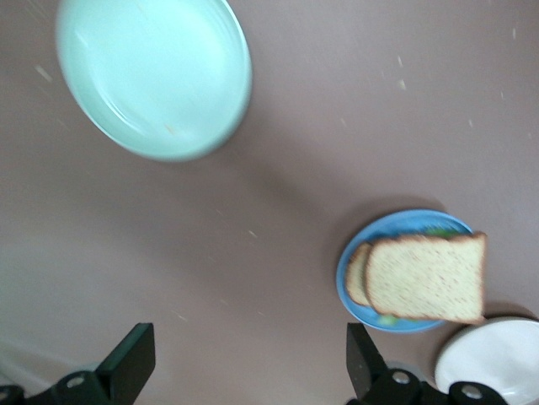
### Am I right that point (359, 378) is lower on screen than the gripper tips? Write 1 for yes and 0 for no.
1

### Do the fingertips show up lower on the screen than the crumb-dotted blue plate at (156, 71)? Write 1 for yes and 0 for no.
1

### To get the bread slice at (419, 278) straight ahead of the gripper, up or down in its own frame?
down

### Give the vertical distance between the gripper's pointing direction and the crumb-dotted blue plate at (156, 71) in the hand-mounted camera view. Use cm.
19.4 cm up

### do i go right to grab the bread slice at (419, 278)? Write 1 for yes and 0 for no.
1

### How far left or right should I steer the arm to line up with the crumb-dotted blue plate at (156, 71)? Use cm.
11.9 cm left

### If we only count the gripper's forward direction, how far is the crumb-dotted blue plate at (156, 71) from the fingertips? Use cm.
21.5 cm

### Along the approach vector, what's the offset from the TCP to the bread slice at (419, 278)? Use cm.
24.5 cm

